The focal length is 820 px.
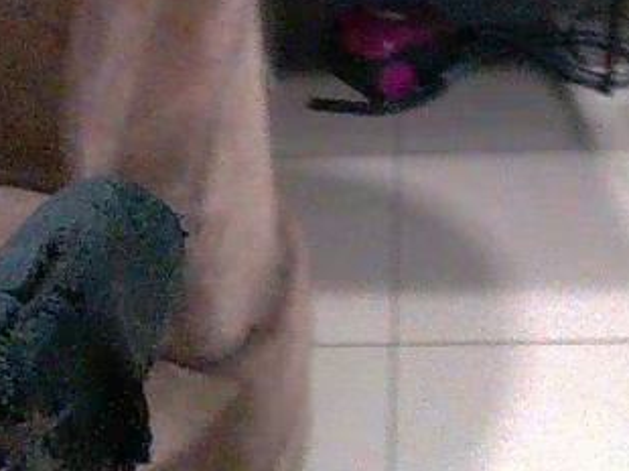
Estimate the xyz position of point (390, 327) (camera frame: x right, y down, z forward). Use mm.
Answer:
(115, 135, 1242)

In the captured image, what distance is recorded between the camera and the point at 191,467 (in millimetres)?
700

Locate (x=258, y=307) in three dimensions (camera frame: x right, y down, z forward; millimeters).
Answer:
(-49, 64, 767)

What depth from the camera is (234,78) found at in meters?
0.672

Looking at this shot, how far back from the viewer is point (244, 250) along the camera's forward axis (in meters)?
0.712

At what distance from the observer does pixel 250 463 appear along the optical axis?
0.781m

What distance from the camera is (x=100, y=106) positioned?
0.674 metres

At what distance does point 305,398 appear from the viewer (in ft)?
2.986

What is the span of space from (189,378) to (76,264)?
648 mm

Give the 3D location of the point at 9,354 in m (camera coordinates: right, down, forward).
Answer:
(-0.024, 0.009, 0.070)

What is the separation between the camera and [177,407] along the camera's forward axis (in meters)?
0.712

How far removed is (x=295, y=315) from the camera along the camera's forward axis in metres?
0.858

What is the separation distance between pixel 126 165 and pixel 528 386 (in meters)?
0.697

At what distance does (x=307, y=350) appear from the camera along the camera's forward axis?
35.35 inches
